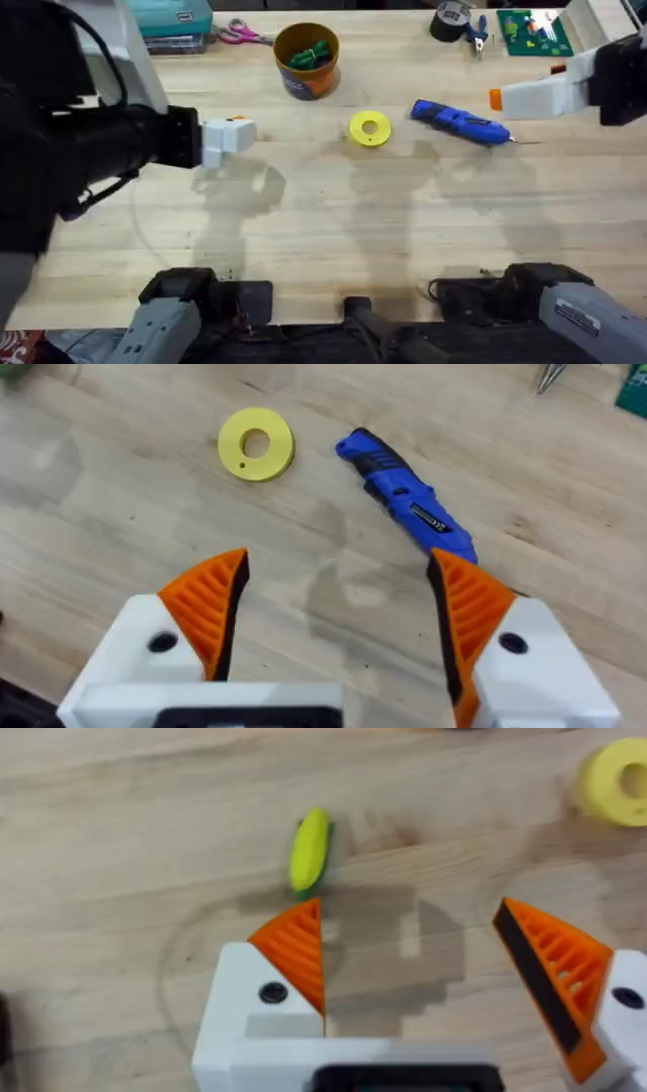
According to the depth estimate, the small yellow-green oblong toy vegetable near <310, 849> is fourteen inches from the camera.
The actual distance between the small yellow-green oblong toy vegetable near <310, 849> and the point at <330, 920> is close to three inches.
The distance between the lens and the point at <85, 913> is fifteen inches.
